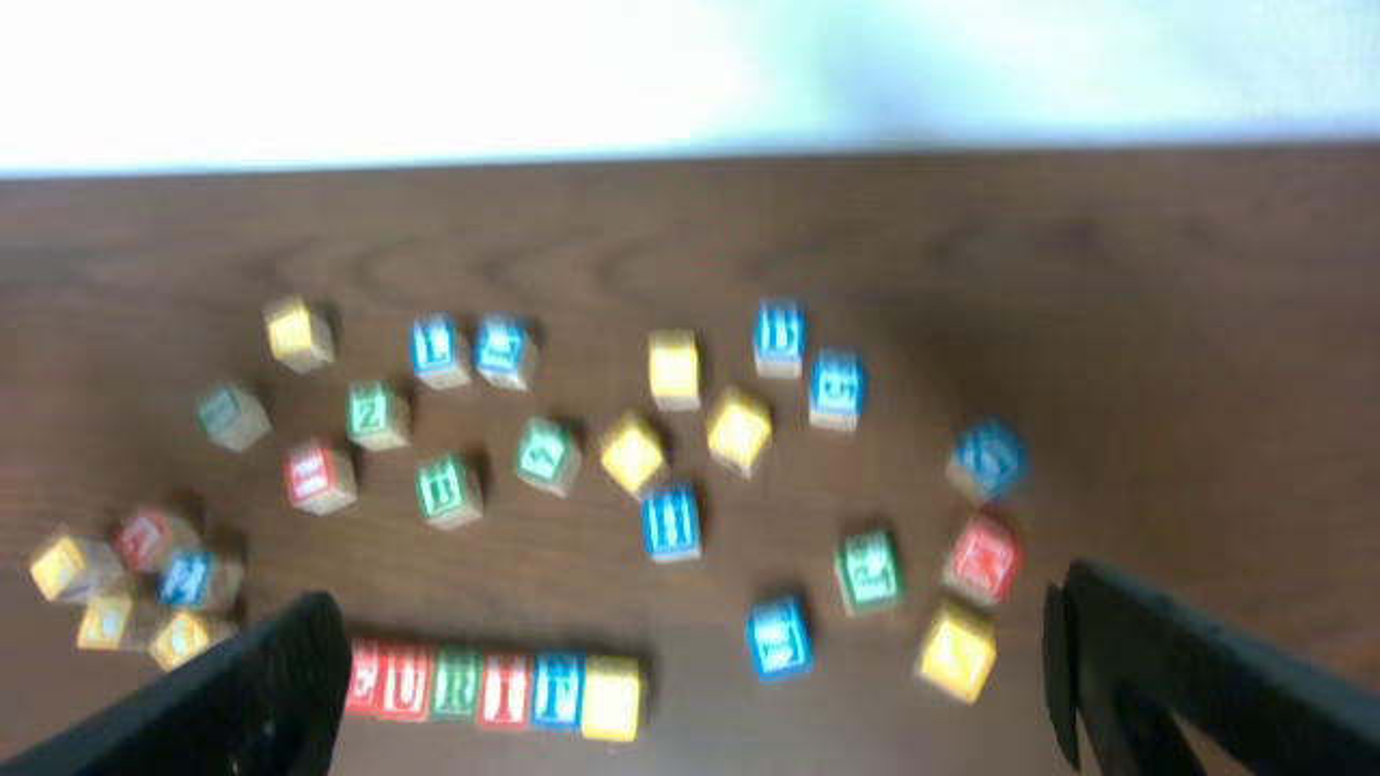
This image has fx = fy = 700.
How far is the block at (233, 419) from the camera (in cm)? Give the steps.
Physical size ≈ 4.8 cm
Opposite edges: (213, 388), (251, 445)
Apparent size = √((251 - 213)² + (445 - 388)²) = 69 px
Depth = focal length × physical size / apparent size = 700 × 4.8 / 69 = 48.7 cm
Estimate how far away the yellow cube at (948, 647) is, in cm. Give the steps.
Physical size ≈ 3.5 cm
Opposite edges: (925, 637), (990, 666)
Apparent size = √((990 - 925)² + (666 - 637)²) = 71 px
Depth = focal length × physical size / apparent size = 700 × 3.5 / 71 = 34.5 cm
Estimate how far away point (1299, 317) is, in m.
0.435
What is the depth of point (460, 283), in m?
0.535
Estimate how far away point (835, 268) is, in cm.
49.5
